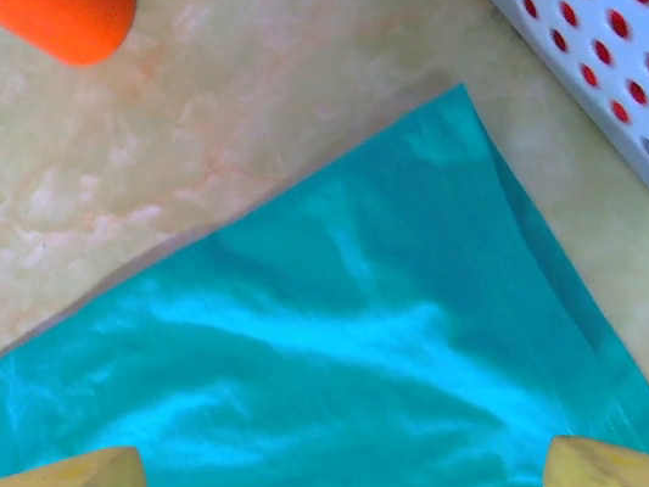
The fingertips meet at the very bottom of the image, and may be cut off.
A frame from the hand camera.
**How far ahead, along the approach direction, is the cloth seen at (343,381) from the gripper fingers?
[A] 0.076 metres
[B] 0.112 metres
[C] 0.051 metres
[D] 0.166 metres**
A

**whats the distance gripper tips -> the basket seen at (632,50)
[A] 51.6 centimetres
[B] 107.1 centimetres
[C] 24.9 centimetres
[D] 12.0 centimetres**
D

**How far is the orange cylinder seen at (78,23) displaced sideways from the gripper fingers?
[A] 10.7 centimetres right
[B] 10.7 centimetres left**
B

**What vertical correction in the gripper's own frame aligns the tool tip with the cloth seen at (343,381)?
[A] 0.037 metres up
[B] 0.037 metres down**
B

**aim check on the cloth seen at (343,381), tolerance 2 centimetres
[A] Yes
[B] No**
B

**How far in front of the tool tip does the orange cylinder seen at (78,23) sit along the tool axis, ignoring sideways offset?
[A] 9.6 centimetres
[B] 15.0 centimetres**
B

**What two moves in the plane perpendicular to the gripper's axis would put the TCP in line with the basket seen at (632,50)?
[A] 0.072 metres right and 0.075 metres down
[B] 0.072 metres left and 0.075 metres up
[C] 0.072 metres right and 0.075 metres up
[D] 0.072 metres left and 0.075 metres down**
C

